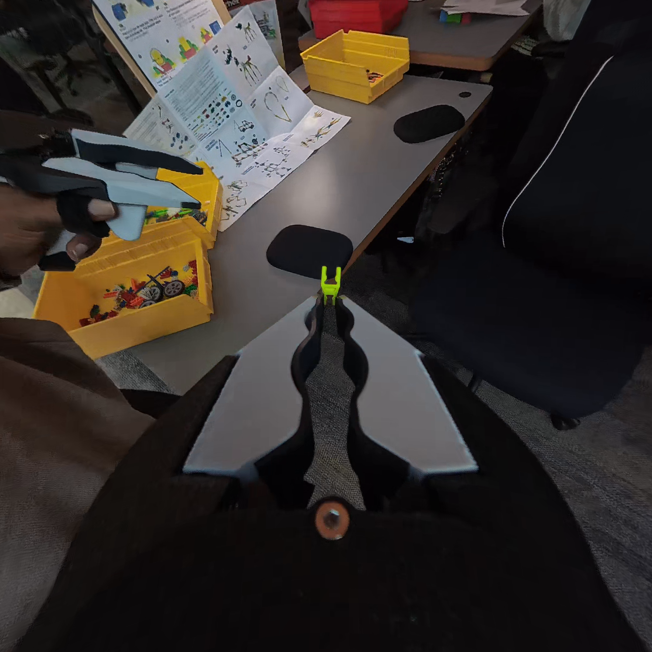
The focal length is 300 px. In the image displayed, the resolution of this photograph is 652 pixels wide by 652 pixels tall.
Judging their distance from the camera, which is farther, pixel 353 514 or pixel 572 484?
pixel 572 484

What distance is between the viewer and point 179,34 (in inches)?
30.14

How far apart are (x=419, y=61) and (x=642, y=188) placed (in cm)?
79.2

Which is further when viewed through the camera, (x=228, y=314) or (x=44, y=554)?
(x=228, y=314)

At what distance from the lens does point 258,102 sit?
0.90 metres

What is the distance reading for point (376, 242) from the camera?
58.35 inches

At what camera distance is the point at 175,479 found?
0.204 feet

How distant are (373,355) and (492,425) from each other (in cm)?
3.8

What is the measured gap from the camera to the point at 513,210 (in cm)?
75.9

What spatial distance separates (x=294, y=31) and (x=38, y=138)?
4615 mm

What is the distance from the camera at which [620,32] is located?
1.778ft

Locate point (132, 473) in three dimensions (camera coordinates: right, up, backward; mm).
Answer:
(-41, -31, -63)

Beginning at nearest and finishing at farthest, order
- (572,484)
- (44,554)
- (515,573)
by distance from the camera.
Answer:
(515,573) → (44,554) → (572,484)

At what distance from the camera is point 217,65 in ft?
2.66

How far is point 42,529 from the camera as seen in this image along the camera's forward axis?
7.54 inches

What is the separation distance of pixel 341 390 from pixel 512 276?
71.6 cm

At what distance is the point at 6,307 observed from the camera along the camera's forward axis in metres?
1.75

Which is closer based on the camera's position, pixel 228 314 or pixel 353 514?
pixel 353 514

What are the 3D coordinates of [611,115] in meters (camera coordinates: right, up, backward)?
(0.562, 0.413, -0.576)

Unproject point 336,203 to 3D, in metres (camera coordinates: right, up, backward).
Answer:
(0.028, 0.306, -0.742)

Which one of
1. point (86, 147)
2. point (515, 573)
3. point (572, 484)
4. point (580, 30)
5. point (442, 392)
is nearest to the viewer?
point (515, 573)

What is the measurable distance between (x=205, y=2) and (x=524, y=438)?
1601 millimetres

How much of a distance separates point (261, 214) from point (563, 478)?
1221 mm
